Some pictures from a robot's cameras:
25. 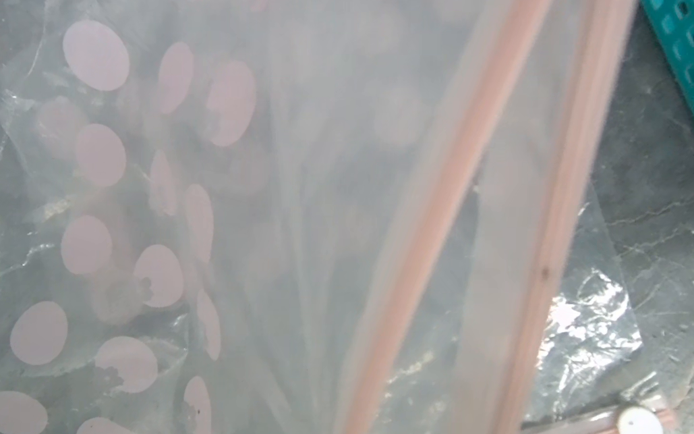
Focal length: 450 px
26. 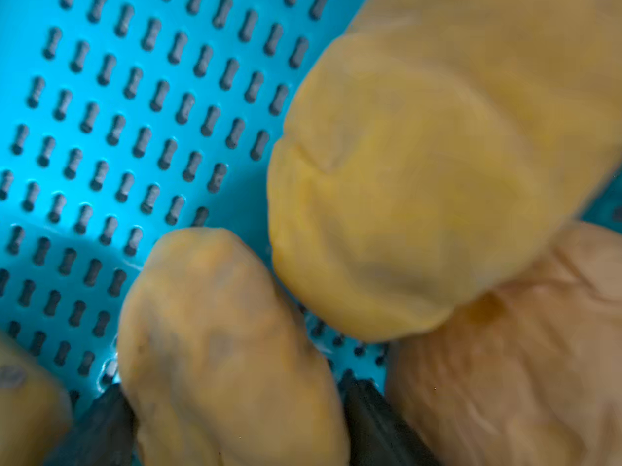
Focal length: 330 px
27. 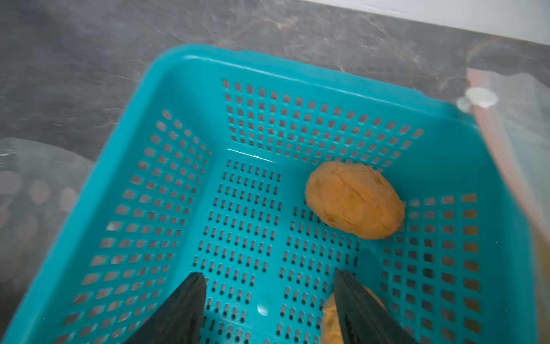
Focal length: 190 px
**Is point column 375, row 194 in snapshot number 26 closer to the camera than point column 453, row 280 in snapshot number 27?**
yep

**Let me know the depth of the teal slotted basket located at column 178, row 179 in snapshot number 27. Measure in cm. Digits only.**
18.2

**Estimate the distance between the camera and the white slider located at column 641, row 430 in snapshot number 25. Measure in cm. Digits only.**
18.9

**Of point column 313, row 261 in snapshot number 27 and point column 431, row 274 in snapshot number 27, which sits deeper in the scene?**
point column 313, row 261 in snapshot number 27

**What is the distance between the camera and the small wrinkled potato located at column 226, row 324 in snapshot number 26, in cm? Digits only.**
6.6

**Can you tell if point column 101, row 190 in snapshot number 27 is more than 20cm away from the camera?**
nope

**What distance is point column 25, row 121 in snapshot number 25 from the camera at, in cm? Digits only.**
22.8

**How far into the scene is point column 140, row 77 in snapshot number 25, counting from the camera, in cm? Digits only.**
22.4

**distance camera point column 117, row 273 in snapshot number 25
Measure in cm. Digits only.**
21.7

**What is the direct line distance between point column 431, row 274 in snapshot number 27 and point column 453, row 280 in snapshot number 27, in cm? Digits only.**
2.0

